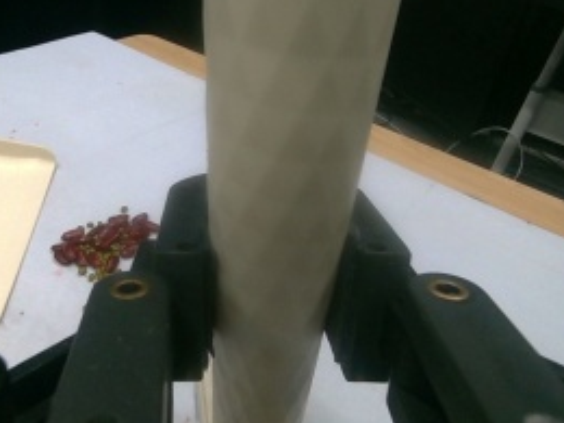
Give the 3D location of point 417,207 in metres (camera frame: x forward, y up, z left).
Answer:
(0.410, 0.004, -0.111)

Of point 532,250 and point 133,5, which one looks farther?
point 133,5

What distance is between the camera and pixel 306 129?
0.064 meters

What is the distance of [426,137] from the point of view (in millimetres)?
1862

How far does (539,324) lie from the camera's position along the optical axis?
32.6cm

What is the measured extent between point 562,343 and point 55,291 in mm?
317

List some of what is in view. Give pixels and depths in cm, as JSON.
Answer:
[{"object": "beans", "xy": [105, 239], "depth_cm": 31.9}]

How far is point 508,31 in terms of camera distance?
1.541 meters

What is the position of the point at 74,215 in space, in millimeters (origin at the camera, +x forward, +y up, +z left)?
(337, -3, 156)

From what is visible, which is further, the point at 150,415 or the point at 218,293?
the point at 218,293

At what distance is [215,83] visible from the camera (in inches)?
2.55

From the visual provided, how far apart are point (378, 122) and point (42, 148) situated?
1775 millimetres

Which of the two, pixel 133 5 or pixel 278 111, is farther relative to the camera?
pixel 133 5

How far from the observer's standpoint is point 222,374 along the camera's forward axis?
97 mm

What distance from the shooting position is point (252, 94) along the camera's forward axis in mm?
62

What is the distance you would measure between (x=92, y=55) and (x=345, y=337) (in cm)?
59.2

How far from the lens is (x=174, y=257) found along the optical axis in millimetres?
77

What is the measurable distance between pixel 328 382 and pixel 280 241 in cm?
18.3
